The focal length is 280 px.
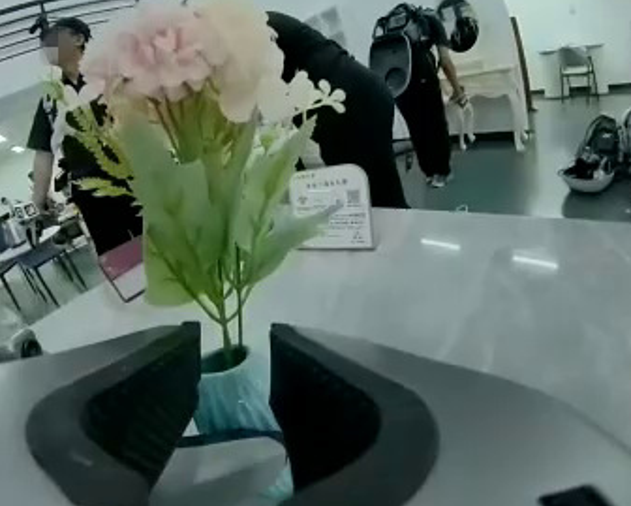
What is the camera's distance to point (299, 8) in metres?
2.862

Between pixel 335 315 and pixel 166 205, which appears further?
pixel 335 315

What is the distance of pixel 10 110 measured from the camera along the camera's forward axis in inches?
84.59

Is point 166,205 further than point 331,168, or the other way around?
point 331,168

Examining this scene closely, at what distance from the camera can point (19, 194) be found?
9.303 feet

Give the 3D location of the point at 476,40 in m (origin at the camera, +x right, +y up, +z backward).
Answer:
(1.712, 1.903, -2.253)

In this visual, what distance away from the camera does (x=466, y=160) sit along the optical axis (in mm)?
2562

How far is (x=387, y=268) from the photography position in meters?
0.368

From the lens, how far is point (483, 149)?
267.8cm

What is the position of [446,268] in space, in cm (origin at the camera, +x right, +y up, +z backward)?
(15.2, -2.1, -34.1)

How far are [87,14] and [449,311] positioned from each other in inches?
201.86

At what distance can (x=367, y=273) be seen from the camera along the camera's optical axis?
368mm

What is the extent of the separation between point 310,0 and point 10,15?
4280 mm

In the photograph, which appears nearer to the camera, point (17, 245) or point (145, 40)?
point (145, 40)

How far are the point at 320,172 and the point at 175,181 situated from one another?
319mm

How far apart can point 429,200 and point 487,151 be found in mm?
1084

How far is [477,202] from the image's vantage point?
1950 mm

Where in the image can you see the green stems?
(226, 315)
